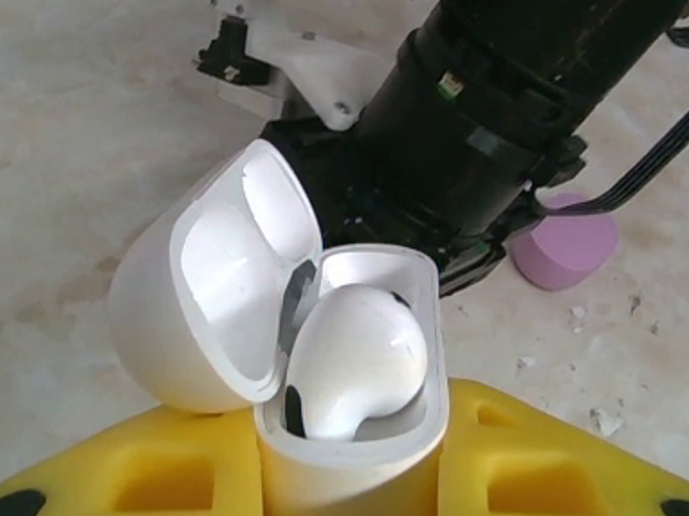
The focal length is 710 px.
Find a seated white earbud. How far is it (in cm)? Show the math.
Location: (359, 354)
Opposite edges: (315, 304), (383, 415)
Apparent size = √((383 − 315)² + (415 − 304)²) = 130 px
Actual size ≈ 1.4 cm
Distance from the camera = focal length × actual size / apparent size = 710 × 1.4 / 130 = 7.6 cm
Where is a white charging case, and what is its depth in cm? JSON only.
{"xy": [323, 498], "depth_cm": 7.0}
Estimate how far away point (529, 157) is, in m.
0.202
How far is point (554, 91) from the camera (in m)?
0.189
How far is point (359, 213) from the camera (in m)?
0.207
